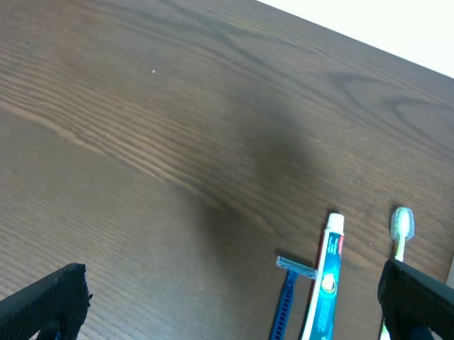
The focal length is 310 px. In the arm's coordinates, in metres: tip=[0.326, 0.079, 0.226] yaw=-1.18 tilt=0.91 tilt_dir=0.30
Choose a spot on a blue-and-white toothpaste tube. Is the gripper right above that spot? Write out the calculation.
Blue-and-white toothpaste tube: at (321, 302)
Where the gripper would land: (196, 304)
Gap right in the picture ≈ 0.124 m
Gap up in the picture ≈ 0.003 m
Picture right, in the arm's axes = (cos(yaw), sin(yaw)) = (cos(-1.18), sin(-1.18)) = (0.381, -0.925)
Picture up, in the arm's axes = (-sin(yaw), cos(yaw)) = (0.925, 0.381)
Move = gap right · picture right + gap up · picture up = 0.124 · (0.381, -0.925) + 0.003 · (0.925, 0.381) = (0.050, -0.114) m
New position = tip + move = (0.326, 0.079) + (0.050, -0.114) = (0.376, -0.035) m
Length of the move = √(0.050² + (-0.114)²) = 0.124 m
Lined up (within 0.02 m)? 0.124 ≥ 0.02, so no
